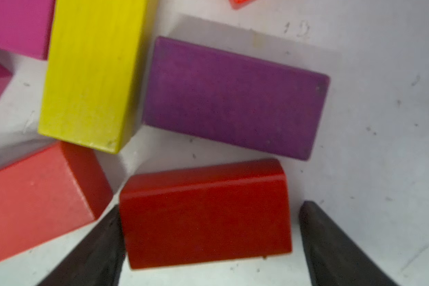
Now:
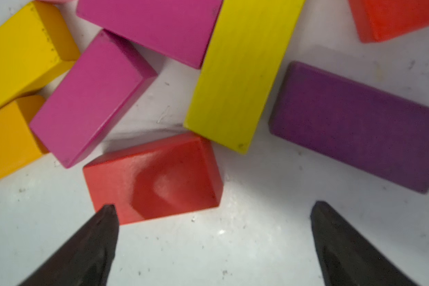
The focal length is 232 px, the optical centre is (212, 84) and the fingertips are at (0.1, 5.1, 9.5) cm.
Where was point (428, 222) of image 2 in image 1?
[324, 187]
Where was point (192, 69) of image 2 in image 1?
[38, 61]
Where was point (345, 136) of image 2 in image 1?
[221, 113]
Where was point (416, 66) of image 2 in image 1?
[291, 28]
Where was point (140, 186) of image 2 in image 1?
out of view
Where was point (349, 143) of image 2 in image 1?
[226, 120]
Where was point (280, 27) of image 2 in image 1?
out of view
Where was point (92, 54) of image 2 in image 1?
out of view
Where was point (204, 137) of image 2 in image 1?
[67, 141]
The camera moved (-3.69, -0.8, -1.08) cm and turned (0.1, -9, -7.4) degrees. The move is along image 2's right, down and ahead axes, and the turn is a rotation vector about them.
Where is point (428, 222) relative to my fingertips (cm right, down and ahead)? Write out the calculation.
In image 1: (324, 187)
Lens distortion: small
Corrected for the turn = (324, 187) rotated by (-0.1, 9, 7.4) degrees = (357, 214)
Disparity in x = 357 - 428 = -71 px
Pixels from centre = 357 - 212 = 145 px
Depth = (focal length · move right - pixels from centre · move ahead) / disparity = (232 · (-3.69) - 145 · (-1.08)) / (-71) = (-856.08 - (-156.6)) / (-71) = -699.48 / (-71) = 9.9 cm
Right of the camera ≈ 9.3 cm
Down from the camera ≈ 5.5 cm
From the fingertips = (right, down, depth) - fingertips = (9.3, 5.5, 9.9) - (0.1, 5.1, 9.5) = (9.2, 0.4, 0.4) cm
Would closing now pinch that exact spot? no
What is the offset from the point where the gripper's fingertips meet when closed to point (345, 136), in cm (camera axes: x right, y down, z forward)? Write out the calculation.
In image 1: (221, 113)
Lens distortion: small
Corrected for the turn = (221, 113) rotated by (-0.1, 9, 7.4) degrees = (254, 117)
Disparity in x = 254 - 345 = -91 px
Pixels from centre = 254 - 212 = 42 px
Depth = (focal length · move right - pixels from centre · move ahead) / disparity = (232 · (-3.69) - 42 · (-1.08)) / (-91) = (-856.08 - (-45.36)) / (-91) = -810.72 / (-91) = 8.9 cm
Right of the camera ≈ 5.1 cm
Down from the camera ≈ 1.8 cm
From the fingertips = (right, down, depth) - fingertips = (5.1, 1.8, 8.9) - (0.1, 5.1, 9.5) = (5.0, -3.3, -0.6) cm
Would closing now pinch that exact spot? no
